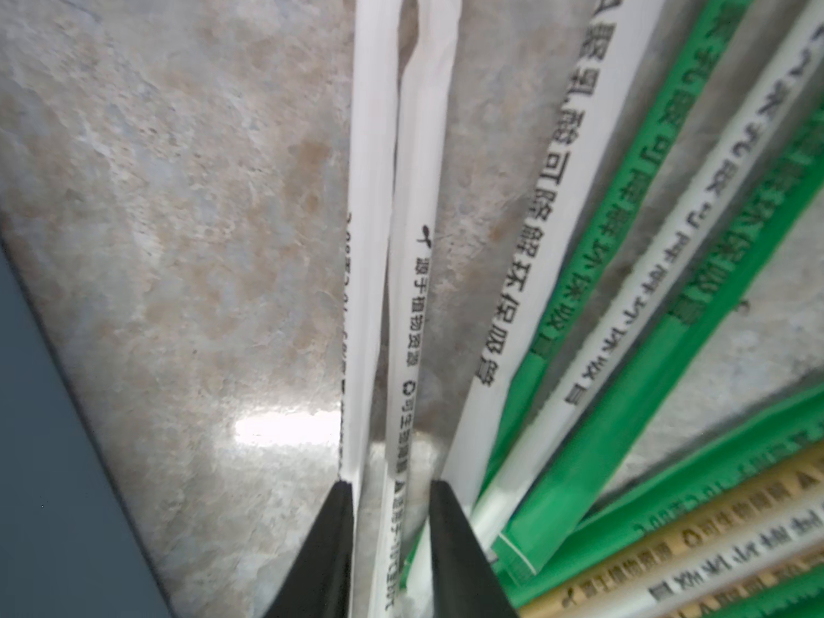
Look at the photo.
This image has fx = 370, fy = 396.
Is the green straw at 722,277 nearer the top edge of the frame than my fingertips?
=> Yes.
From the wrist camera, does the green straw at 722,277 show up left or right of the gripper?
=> Right, that's it.
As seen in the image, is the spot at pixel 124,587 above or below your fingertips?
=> In the image, the spot at pixel 124,587 is below the fingertips.
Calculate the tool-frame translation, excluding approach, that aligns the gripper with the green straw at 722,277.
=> It's 6.9 cm to the right and 5.4 cm up in the gripper's frame.
